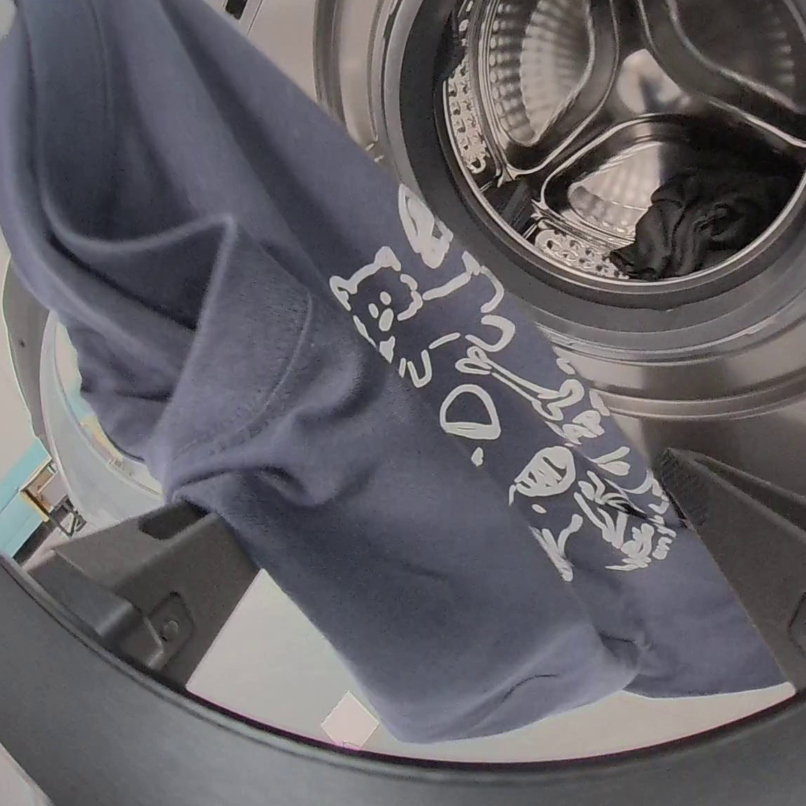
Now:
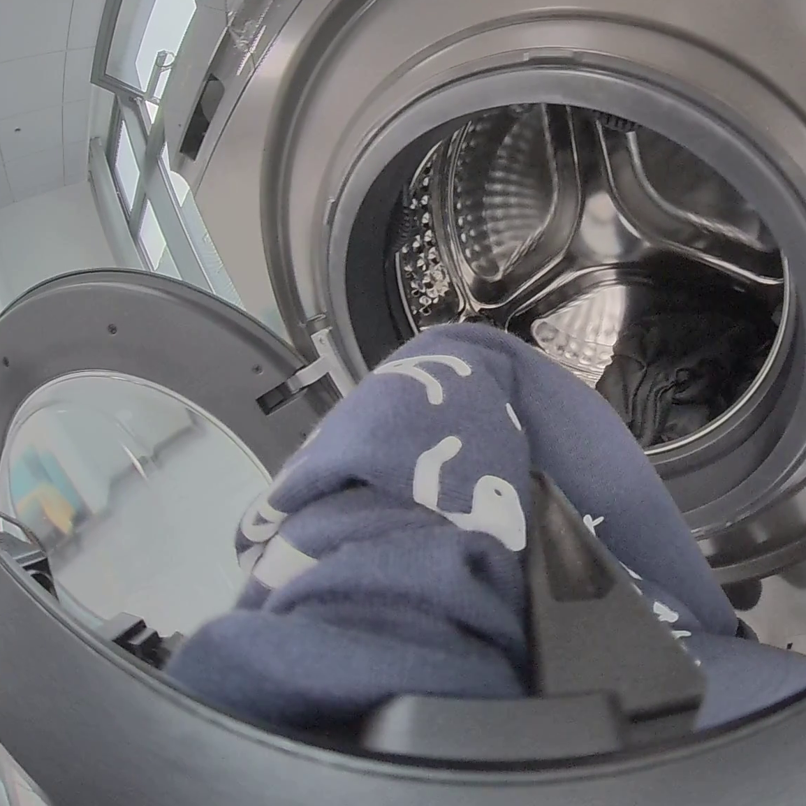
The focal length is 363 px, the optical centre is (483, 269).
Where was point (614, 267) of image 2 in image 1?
[653, 121]
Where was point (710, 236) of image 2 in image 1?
[750, 95]
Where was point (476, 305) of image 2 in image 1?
[513, 171]
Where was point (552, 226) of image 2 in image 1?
[589, 85]
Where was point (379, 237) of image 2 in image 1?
[429, 61]
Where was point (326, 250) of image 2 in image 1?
[380, 70]
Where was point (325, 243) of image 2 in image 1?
[379, 63]
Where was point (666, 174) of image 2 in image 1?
[704, 29]
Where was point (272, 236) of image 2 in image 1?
[323, 71]
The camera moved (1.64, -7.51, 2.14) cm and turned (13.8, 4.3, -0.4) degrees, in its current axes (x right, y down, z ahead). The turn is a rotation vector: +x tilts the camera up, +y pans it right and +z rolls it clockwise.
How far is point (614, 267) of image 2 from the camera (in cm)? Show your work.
In image 1: (653, 121)
Lens distortion: too large to triangulate
Estimated depth ≈ 44.5 cm
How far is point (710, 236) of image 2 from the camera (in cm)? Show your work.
In image 1: (750, 95)
Lens distortion: too large to triangulate
Estimated depth ≈ 38.4 cm
